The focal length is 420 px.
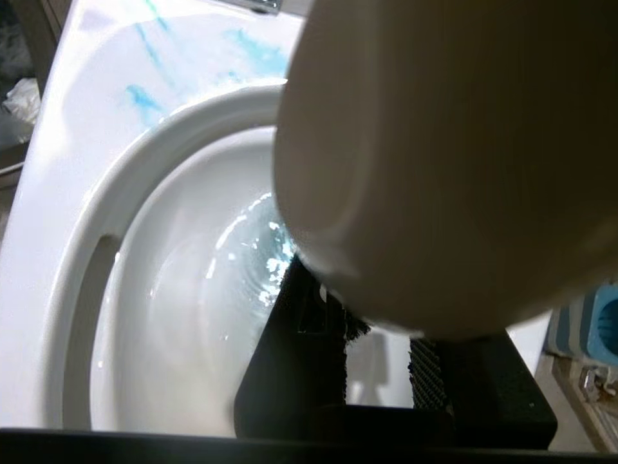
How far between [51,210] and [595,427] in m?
0.797

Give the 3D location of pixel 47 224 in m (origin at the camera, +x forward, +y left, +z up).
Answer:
(0.283, 0.172, 0.005)

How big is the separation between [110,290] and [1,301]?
0.237ft

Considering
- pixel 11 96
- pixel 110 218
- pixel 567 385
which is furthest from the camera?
pixel 567 385

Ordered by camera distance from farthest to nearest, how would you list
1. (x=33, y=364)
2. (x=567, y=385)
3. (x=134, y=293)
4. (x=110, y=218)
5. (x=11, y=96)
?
(x=567, y=385), (x=11, y=96), (x=134, y=293), (x=110, y=218), (x=33, y=364)

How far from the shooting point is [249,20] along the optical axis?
30.5 cm

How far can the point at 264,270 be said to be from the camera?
0.461 meters

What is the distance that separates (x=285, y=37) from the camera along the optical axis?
12.01 inches

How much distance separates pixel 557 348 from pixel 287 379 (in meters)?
0.645

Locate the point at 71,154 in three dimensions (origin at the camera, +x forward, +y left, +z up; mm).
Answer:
(290, 161, 52)

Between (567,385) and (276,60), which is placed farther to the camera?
(567,385)

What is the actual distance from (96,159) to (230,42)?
124 mm

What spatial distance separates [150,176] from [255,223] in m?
0.141

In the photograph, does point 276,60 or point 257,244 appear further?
point 257,244

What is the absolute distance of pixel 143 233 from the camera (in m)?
0.355

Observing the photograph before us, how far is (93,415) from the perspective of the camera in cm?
31.4

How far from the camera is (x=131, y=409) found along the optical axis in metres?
0.344

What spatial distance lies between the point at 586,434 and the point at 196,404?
648 millimetres

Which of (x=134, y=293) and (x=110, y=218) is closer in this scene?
(x=110, y=218)

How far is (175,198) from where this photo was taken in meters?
0.362

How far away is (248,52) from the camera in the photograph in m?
0.303

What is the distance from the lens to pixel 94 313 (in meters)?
0.322

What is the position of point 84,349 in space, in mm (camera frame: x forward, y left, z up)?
(314, 165, -86)
